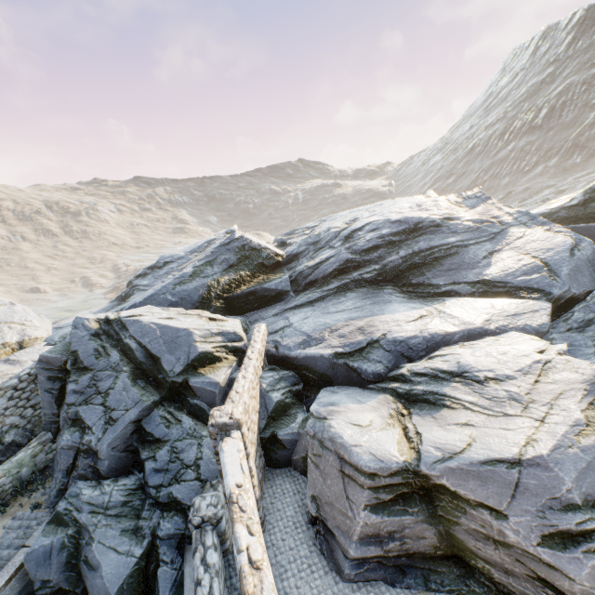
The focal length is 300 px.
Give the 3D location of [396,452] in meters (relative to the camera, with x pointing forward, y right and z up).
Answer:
(5.99, 1.99, -3.12)

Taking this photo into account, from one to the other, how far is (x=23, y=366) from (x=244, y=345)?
958 centimetres

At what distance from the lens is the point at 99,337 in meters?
9.88

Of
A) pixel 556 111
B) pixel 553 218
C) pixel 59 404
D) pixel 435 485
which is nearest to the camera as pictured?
pixel 435 485

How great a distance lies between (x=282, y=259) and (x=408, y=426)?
41.8ft

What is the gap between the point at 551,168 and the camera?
61.9 m

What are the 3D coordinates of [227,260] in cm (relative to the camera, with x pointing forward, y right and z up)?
(1530, -361, 189)

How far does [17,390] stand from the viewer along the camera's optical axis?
34.2 feet

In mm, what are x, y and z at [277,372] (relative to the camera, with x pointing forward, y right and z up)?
(10547, -709, -2653)

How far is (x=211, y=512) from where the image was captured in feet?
21.4

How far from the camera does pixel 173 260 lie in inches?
682

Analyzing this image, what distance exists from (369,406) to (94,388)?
311 inches

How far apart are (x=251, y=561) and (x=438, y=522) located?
3749 mm

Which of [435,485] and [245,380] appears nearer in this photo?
[435,485]

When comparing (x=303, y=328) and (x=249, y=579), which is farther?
(x=303, y=328)

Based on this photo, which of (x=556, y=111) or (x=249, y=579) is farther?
(x=556, y=111)

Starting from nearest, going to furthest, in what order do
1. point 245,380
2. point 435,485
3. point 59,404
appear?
point 435,485 → point 245,380 → point 59,404

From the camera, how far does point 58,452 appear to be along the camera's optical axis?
32.0 feet

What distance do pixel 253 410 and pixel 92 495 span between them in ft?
13.9

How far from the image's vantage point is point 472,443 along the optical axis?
219 inches

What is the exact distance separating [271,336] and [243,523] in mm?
7948

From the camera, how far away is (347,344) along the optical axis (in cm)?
977

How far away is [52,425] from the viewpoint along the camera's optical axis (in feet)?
34.7
